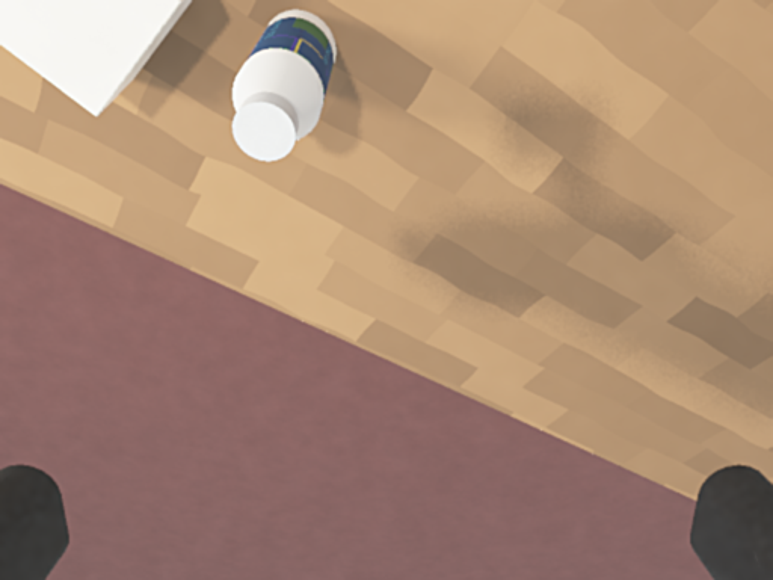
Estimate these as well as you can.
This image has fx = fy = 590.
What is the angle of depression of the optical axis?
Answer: 50°
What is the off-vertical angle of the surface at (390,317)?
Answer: 90°
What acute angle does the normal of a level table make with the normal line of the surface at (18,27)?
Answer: 0°
